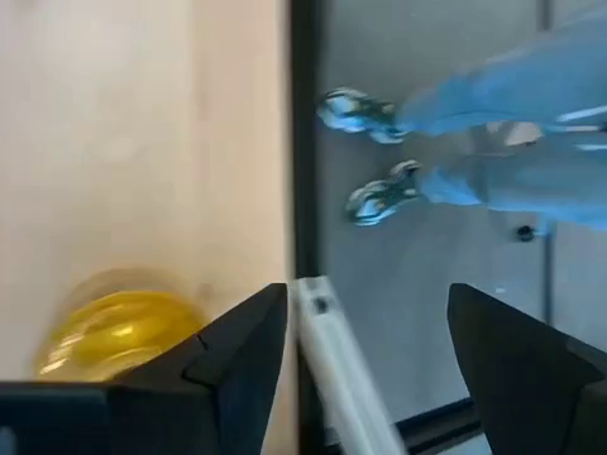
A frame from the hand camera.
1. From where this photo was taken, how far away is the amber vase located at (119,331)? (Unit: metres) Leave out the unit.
0.199
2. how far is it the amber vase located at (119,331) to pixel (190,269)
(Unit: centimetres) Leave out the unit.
4.4
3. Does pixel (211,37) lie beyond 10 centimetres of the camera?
Yes
